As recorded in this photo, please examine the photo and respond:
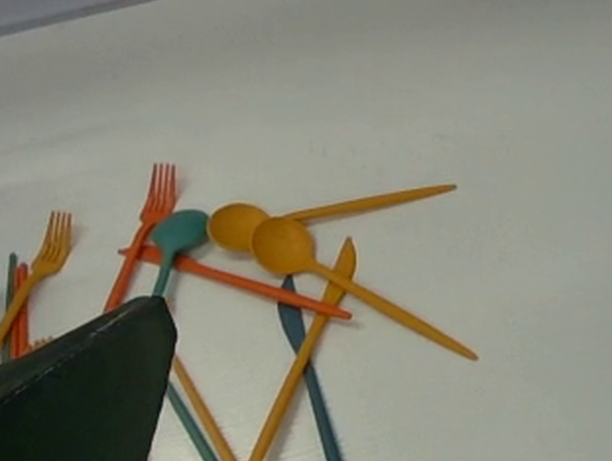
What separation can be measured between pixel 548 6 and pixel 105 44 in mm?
390

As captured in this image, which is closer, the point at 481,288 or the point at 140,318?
the point at 140,318

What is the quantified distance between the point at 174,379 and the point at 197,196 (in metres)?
0.145

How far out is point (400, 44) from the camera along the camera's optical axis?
63.1 cm

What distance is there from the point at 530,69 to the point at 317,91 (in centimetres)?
16.9

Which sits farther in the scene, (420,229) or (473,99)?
(473,99)

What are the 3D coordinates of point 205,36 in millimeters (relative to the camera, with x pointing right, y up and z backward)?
(-86, 170, -689)

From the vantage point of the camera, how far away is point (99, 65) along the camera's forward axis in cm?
69.7

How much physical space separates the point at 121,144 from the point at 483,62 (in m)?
0.296

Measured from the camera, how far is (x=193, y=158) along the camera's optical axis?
611 mm

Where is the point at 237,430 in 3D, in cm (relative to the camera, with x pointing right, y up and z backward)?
(-4.0, -12.0, -48.0)

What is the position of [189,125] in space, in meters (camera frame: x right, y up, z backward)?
(-0.091, 0.085, -0.633)

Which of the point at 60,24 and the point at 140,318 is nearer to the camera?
the point at 140,318

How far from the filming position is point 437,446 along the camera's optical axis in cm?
44.5

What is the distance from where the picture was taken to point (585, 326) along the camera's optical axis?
1.515ft

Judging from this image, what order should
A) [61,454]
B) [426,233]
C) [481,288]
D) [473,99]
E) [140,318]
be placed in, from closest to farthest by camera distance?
[61,454] → [140,318] → [481,288] → [426,233] → [473,99]

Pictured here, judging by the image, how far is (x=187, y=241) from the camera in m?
0.557

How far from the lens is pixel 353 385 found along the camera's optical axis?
478 mm

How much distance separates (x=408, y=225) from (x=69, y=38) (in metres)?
0.386

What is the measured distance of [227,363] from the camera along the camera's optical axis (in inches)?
19.94

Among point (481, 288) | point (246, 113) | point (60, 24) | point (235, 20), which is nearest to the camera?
point (481, 288)

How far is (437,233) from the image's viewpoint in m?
0.523

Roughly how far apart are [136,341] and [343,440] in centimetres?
34.5
